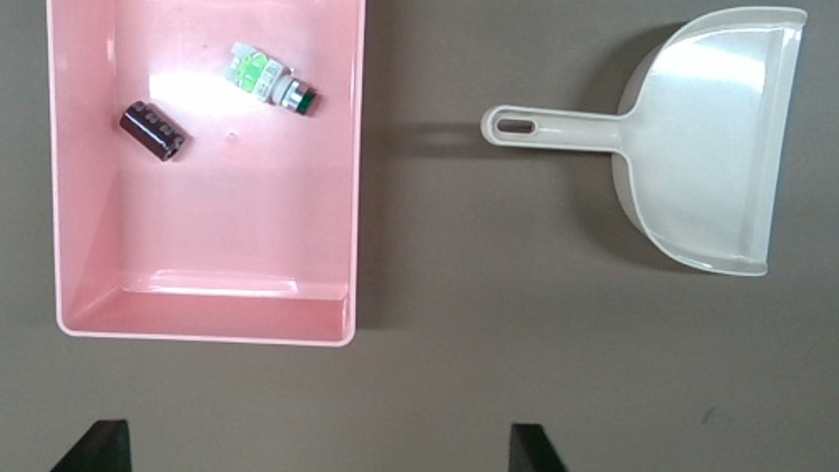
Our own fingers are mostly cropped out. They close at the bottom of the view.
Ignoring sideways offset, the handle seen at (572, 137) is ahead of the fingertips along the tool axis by 37 cm.
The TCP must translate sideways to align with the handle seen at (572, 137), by 18 cm right.
